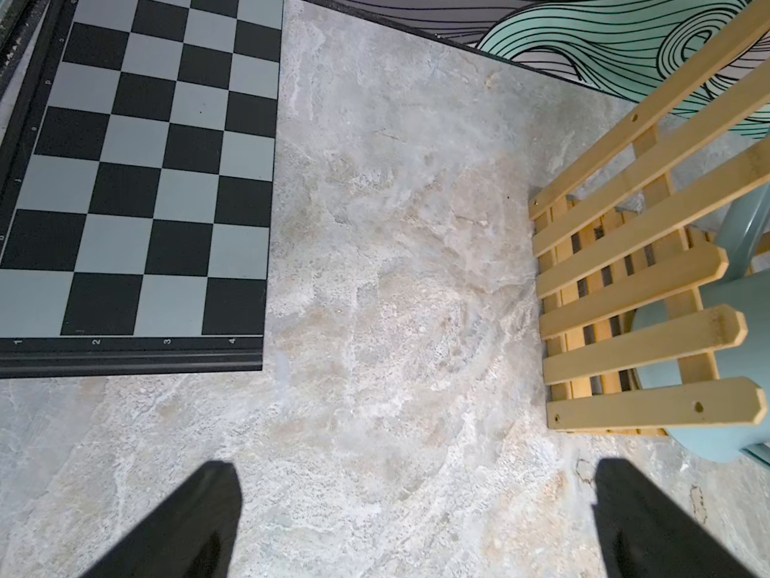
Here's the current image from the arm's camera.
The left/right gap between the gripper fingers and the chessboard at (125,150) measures 19.5 cm left.
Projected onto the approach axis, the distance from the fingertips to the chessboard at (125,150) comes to 20.9 cm.
